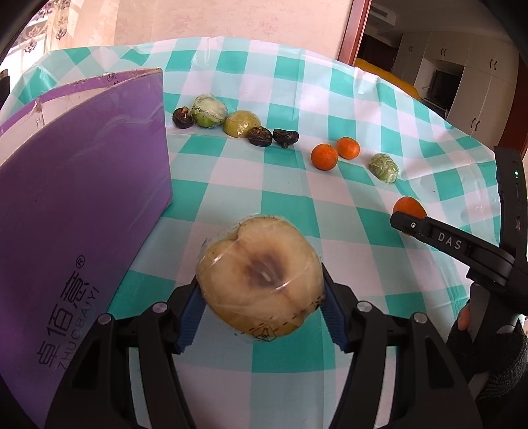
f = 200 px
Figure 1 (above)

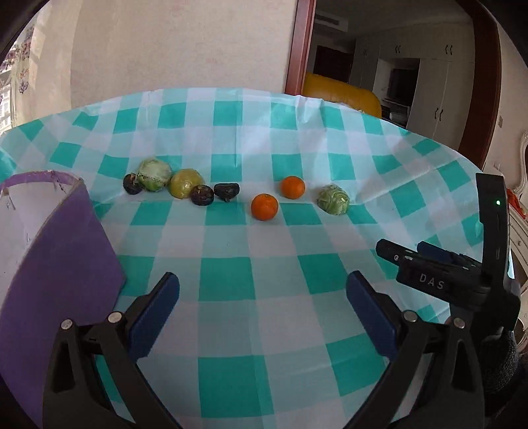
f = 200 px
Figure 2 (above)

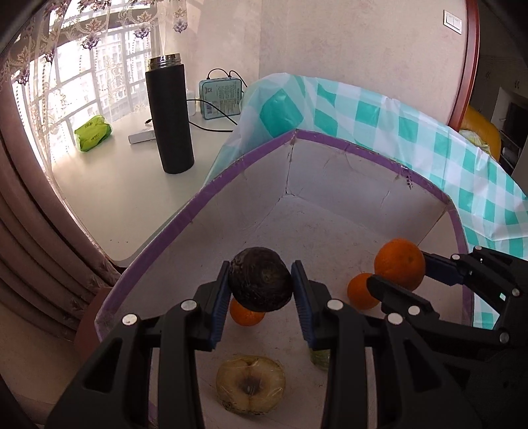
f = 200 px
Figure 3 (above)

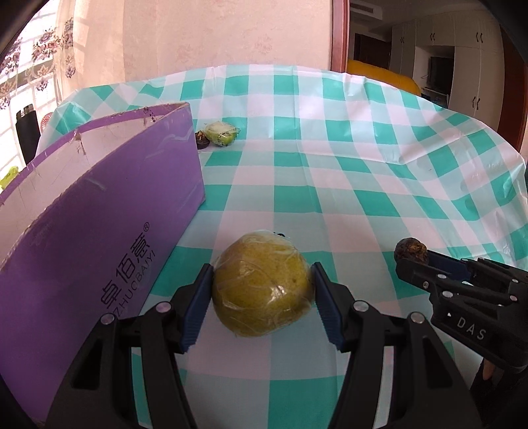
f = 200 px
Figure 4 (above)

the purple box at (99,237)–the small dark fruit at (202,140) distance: 32 cm
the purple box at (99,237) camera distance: 9 cm
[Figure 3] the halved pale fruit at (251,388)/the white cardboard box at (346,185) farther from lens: The white cardboard box
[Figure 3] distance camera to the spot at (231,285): 10 cm
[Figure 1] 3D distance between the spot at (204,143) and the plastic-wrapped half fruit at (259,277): 24 cm
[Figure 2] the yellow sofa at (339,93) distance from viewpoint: 114 cm
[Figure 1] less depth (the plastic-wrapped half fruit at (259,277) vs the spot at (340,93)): The plastic-wrapped half fruit at (259,277)
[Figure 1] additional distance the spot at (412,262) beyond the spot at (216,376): 9 cm
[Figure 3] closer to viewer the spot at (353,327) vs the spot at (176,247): The spot at (353,327)
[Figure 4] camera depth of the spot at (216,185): 27 cm
